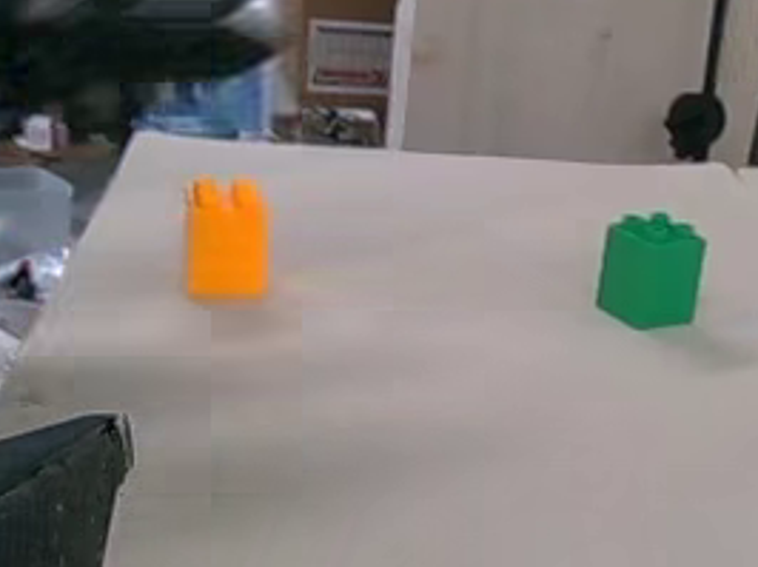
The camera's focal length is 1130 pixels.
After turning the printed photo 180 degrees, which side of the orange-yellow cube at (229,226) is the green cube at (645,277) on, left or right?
Left.
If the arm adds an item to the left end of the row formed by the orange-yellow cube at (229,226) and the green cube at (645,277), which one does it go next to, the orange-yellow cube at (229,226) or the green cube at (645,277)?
The orange-yellow cube.
